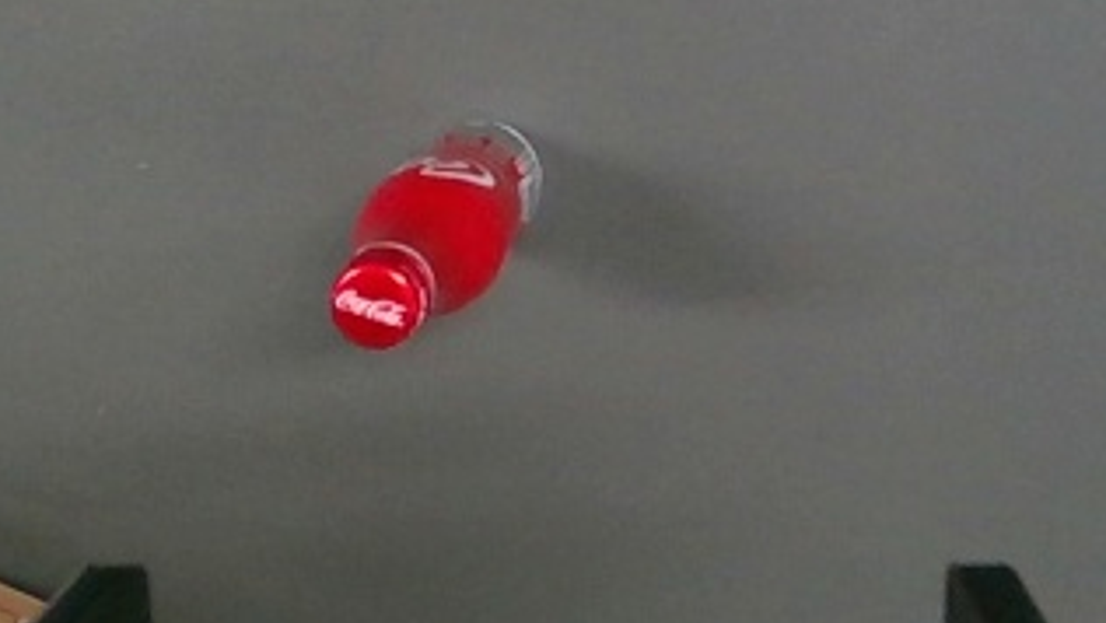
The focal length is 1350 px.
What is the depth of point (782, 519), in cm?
60.1
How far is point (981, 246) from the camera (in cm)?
57.7
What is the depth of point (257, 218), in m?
0.590
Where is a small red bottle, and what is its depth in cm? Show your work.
Pixel: (435, 232)
Edge pixels: (382, 184), (486, 288)
Size in pixels = √((486 - 382)² + (288 - 184)²) = 147 px
Actual size ≈ 5.2 cm
Depth = focal length × actual size / size in pixels = 1350 × 5.2 / 147 = 47.8 cm
